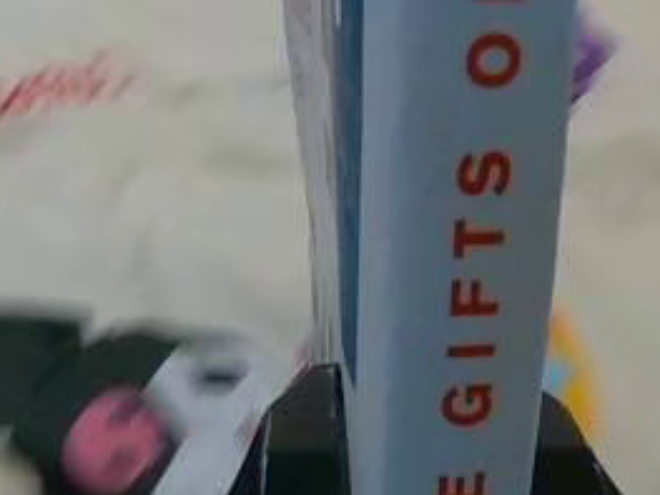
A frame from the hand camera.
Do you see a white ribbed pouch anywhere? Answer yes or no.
no
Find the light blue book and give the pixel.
[452, 48]
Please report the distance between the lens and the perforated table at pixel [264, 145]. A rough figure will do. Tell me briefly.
I don't see any perforated table in this image.
